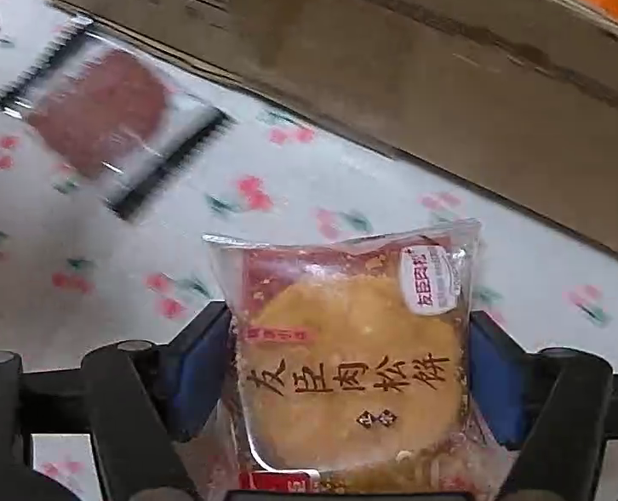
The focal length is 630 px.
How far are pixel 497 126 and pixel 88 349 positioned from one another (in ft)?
0.405

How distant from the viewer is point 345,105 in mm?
180

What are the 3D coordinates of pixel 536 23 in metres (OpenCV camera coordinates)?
(0.048, -0.047, 0.121)

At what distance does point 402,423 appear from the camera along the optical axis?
12.1cm

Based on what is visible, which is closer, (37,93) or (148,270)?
(148,270)

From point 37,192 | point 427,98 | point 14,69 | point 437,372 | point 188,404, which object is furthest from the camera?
point 14,69

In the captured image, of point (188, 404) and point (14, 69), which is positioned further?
point (14, 69)

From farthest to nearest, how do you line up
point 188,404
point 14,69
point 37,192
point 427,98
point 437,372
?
point 14,69 → point 37,192 → point 427,98 → point 437,372 → point 188,404

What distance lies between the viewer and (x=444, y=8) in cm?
13.1

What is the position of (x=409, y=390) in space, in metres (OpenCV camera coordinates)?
(0.020, 0.028, 0.124)

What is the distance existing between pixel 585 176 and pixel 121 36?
15.9 cm

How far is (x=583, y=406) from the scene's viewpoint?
0.077 meters

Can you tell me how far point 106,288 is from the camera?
172mm

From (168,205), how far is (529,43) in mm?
111

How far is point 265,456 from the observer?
0.394ft

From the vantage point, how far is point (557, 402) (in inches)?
3.11

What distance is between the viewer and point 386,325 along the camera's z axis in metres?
0.130

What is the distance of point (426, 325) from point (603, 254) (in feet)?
0.274

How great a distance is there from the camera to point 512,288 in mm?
175

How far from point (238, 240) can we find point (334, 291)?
0.053 meters

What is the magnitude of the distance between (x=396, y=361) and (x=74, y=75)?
14.7 cm

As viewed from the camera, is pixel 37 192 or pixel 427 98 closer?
pixel 427 98

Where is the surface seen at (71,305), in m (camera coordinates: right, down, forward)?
(-0.067, 0.017, 0.170)
